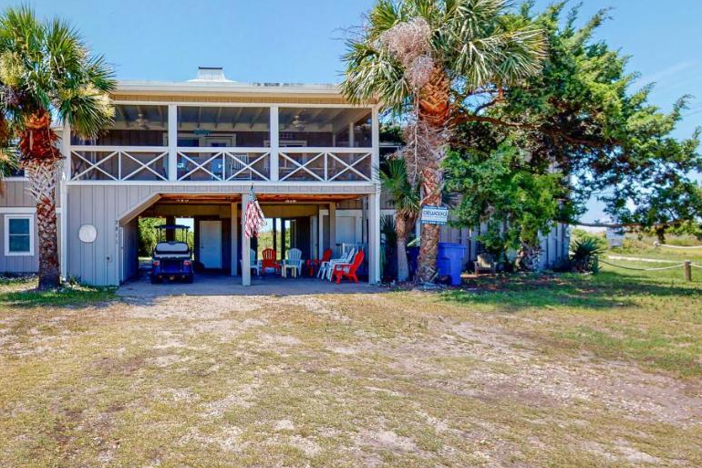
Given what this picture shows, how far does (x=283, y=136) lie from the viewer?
60.3 ft

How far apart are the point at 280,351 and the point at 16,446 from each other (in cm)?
374

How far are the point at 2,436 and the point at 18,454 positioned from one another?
1.46 ft

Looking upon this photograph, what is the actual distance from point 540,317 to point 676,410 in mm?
4713

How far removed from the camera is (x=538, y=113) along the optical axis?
1483 cm

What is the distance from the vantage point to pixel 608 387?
235 inches

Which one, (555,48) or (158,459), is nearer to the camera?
(158,459)

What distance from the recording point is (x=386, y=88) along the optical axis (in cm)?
1265

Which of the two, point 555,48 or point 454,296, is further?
point 555,48

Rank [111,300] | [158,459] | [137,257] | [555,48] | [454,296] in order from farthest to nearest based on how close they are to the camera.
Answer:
[137,257]
[555,48]
[454,296]
[111,300]
[158,459]

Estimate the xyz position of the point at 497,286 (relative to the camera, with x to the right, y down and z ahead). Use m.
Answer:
(3.81, 1.38, 14.31)

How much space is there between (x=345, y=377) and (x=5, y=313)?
7.07 meters

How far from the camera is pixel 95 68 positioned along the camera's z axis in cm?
1126

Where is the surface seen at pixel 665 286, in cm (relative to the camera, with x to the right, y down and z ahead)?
(788, 132, 1438)

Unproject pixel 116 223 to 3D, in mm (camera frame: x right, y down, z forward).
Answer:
(-6776, -283, 12943)

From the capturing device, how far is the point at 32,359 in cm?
564

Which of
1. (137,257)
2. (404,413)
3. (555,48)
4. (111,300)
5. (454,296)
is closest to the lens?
(404,413)

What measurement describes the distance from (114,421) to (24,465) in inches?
35.9

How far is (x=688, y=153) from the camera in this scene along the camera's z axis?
49.3 feet

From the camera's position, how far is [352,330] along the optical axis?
8401 millimetres

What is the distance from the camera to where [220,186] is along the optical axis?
13.5 m

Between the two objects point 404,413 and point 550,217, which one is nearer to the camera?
point 404,413

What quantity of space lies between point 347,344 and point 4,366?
15.2 ft
